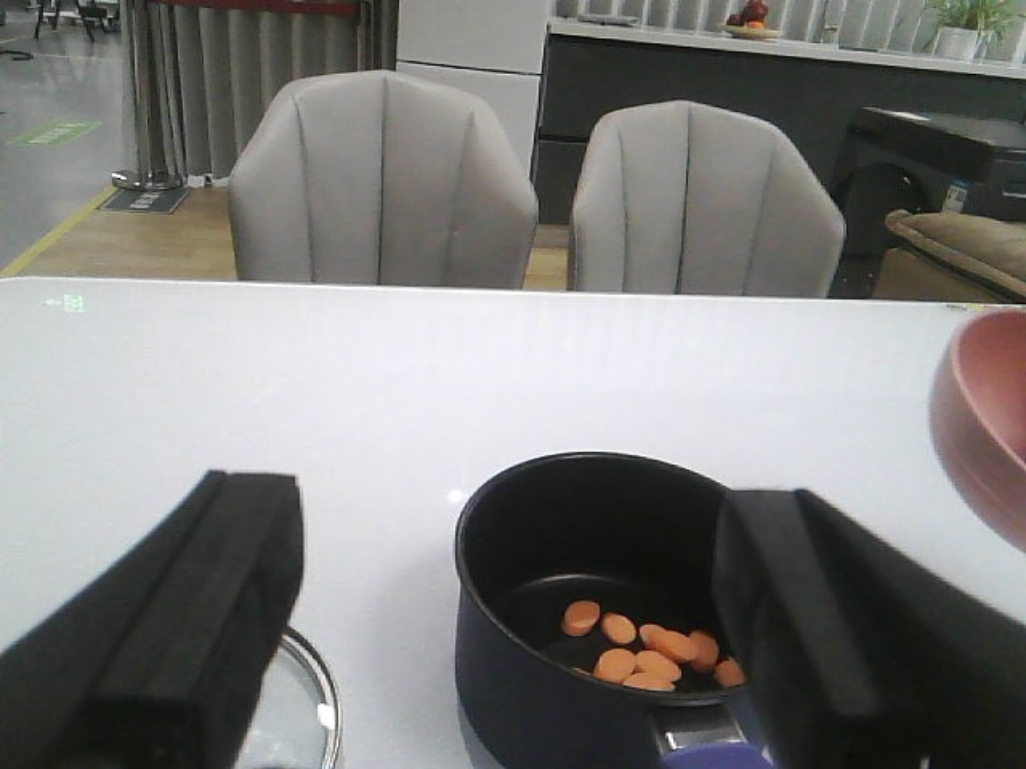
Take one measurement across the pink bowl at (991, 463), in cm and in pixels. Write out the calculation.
True span ≈ 9.4 cm
Edges: (977, 316), (977, 515)
Apparent span = 515 − 316 = 199 px
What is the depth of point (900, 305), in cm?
100.1
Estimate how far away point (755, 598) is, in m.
0.092
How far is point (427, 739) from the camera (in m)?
0.372
